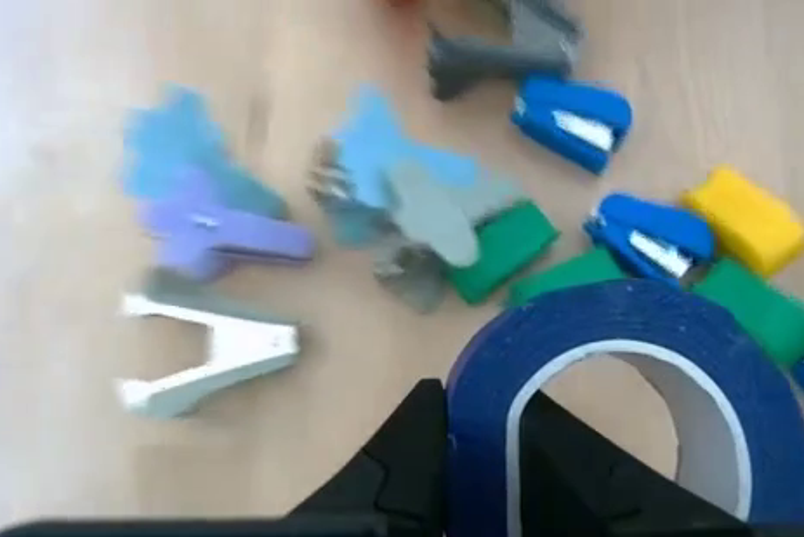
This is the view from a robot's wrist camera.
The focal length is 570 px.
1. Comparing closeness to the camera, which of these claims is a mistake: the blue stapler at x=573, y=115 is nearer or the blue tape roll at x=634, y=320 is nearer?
the blue stapler is nearer
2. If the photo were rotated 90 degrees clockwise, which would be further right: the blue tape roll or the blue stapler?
the blue stapler
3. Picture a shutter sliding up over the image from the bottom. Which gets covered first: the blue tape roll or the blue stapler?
the blue tape roll
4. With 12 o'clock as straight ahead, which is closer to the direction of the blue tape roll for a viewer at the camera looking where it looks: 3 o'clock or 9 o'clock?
3 o'clock
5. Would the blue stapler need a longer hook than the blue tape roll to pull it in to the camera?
yes
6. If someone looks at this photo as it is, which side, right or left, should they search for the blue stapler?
right
